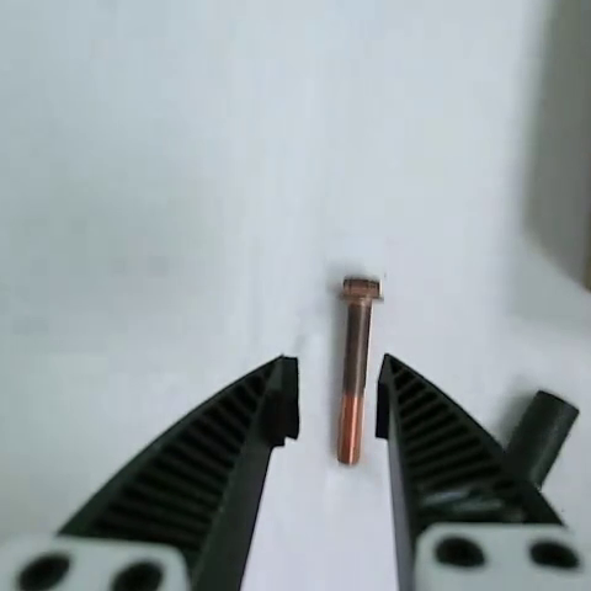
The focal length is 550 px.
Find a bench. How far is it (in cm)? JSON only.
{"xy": [116, 185], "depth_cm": 25.0}
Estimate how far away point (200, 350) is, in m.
0.24
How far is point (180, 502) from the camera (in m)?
0.09
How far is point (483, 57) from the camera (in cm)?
25.3
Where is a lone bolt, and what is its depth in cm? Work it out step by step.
Pixel: (357, 333)
Endpoints: (357, 462), (362, 278)
Span in the image = √((362 − 357)² + (462 − 278)²) = 184 px
True span ≈ 7.5 cm
Distance = focal length × true span ÷ span in the image = 550 × 7.5 ÷ 184 = 22.4 cm
